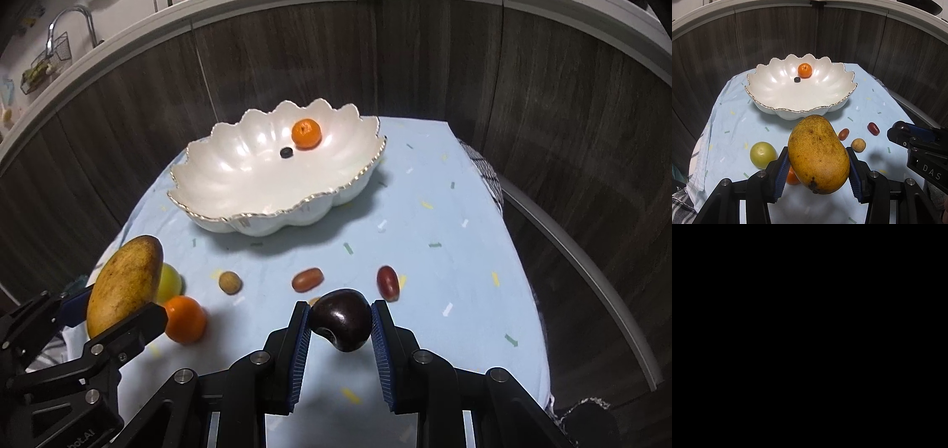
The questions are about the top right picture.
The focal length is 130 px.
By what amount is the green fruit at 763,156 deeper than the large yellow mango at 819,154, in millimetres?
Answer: That's about 96 millimeters.
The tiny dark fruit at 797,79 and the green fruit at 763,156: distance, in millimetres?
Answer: Straight line: 267 millimeters.
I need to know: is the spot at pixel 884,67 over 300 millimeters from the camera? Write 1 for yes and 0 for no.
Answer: 1
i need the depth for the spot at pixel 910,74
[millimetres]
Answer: Approximately 382 millimeters.
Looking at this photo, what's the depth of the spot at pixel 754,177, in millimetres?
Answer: 69 millimeters from the camera.
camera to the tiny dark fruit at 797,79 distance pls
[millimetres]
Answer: It's 390 millimeters away.
